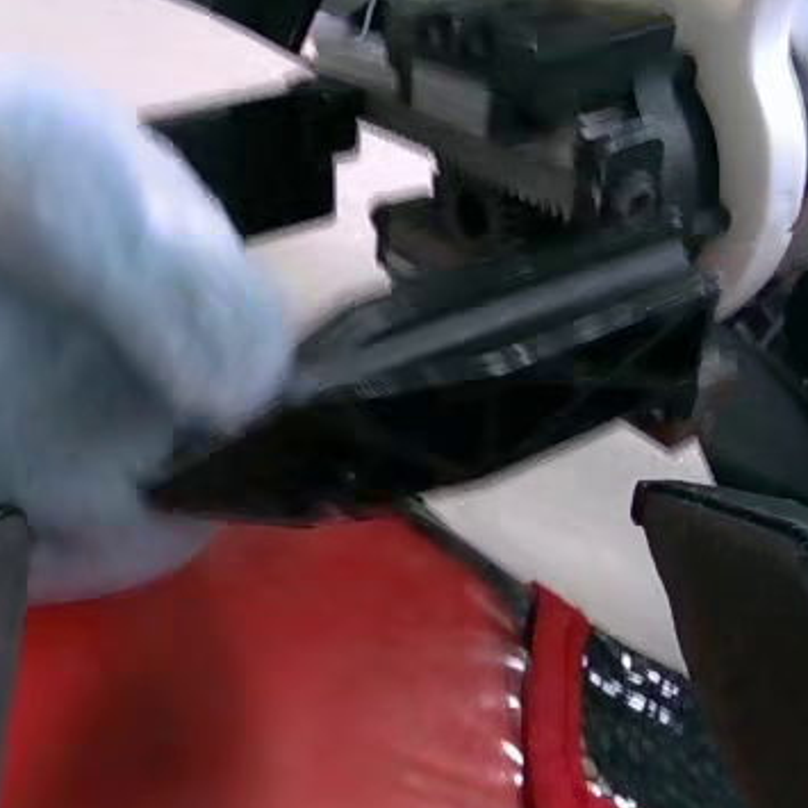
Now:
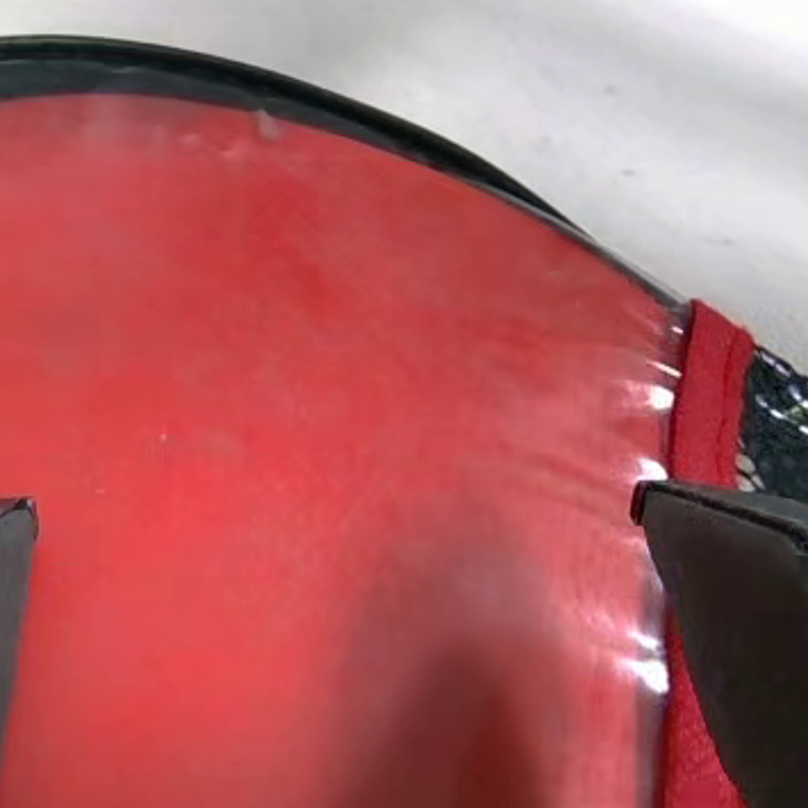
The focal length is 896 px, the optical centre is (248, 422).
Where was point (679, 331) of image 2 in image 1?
[524, 619]
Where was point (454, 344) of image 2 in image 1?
[341, 648]
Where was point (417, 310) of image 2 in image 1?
[309, 615]
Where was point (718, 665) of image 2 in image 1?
on the gripper
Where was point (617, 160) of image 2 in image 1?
hidden
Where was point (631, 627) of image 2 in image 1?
out of view
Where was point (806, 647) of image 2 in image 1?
on the gripper
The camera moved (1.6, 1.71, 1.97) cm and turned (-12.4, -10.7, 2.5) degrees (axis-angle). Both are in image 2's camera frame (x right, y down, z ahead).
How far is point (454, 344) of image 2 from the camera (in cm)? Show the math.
In image 1: (341, 648)
Lens distortion: small
Without the rotation = (341, 648) rotated by (12.4, 10.7, -2.5) degrees = (516, 446)
Parallax in y = 446 - 344 = 102 px
Pixels from centre = 446 - 422 = 24 px
Depth = (focal length * move down - pixels from centre * move ahead) / parallax = (896 * 1.71 - 24 * 1.97) / 102 = (1532.16 - 47.28) / 102 = 1484.88 / 102 = 14.6 cm
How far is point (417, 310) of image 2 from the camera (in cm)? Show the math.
In image 1: (309, 615)
Lens distortion: small
Without the rotation = (309, 615) rotated by (12.4, 10.7, -2.5) degrees = (483, 414)
Parallax in y = 414 - 310 = 104 px
Pixels from centre = 414 - 422 = -8 px
Depth = (focal length * move down - pixels from centre * move ahead) / parallax = (896 * 1.71 - (-8) * 1.97) / 104 = (1532.16 - (-15.76)) / 104 = 1547.92 / 104 = 14.9 cm
